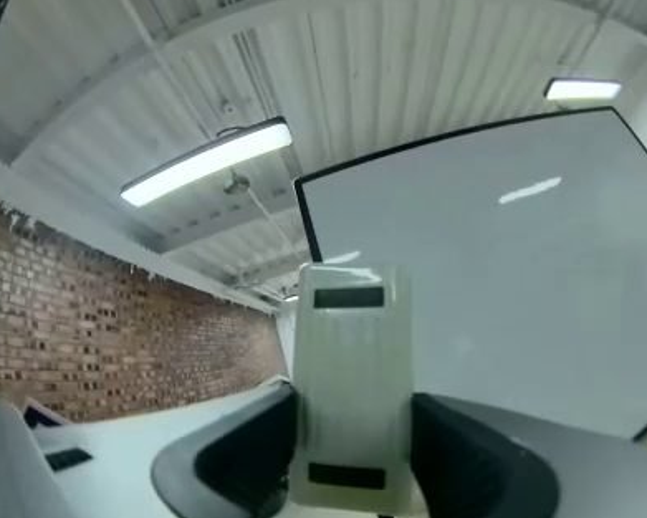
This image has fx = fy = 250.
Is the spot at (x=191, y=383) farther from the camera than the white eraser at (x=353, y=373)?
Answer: yep
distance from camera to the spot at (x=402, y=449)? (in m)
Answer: Its depth is about 0.085 m.
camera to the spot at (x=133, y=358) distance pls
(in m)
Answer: About 1.759 m from the camera.
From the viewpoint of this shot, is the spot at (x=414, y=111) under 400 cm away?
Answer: yep
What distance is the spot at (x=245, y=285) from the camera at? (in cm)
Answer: 409.8 cm, roughly.
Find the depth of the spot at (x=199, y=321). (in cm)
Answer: It's roughly 295.4 cm from the lens.
